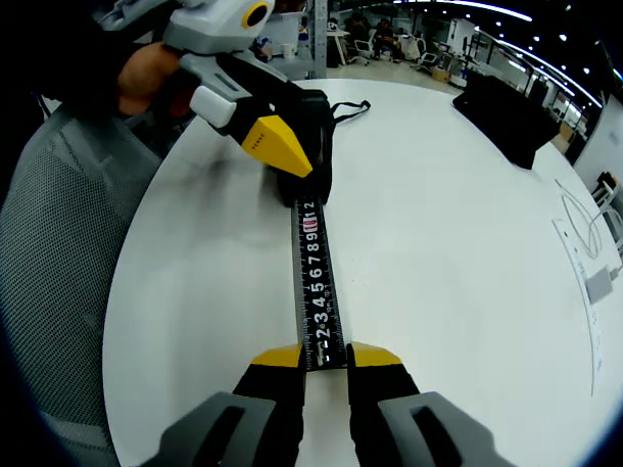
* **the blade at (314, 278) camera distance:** 5.3 in
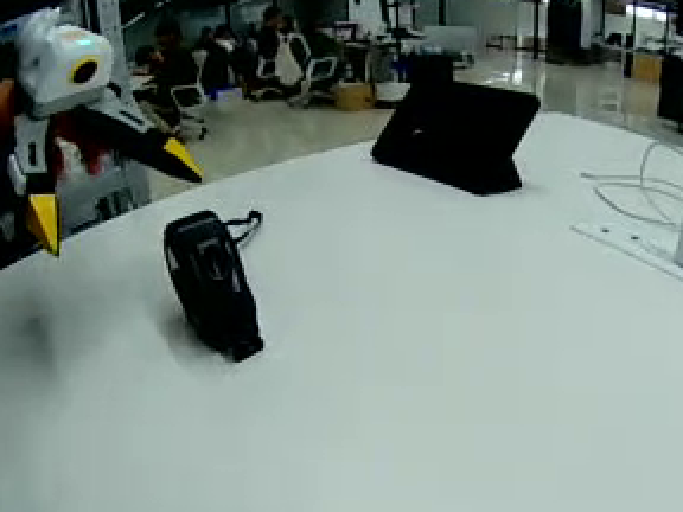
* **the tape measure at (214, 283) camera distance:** 13.3 in
